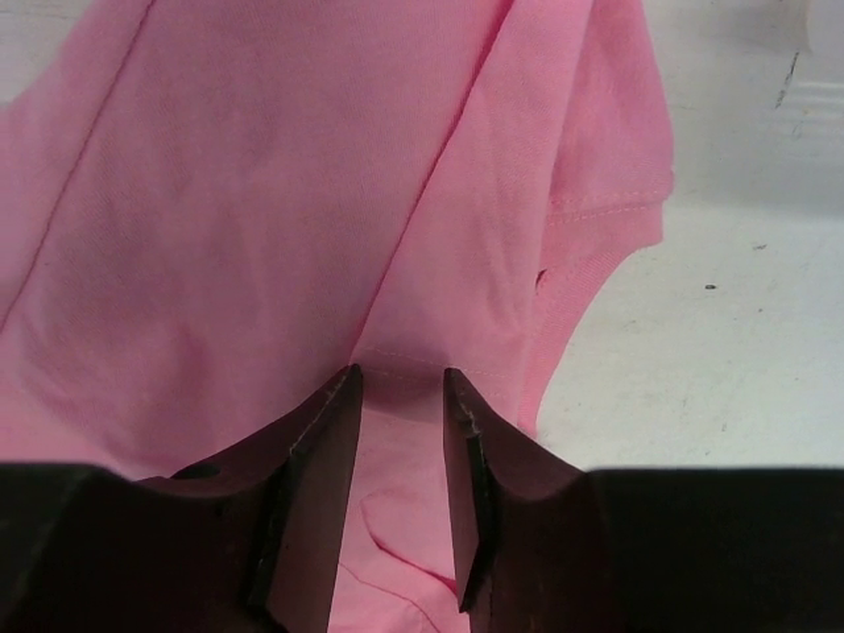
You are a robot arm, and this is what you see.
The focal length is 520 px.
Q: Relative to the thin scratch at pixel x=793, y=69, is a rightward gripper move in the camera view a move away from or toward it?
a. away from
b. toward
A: b.
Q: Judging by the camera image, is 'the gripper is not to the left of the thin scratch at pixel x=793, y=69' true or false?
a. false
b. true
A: a.
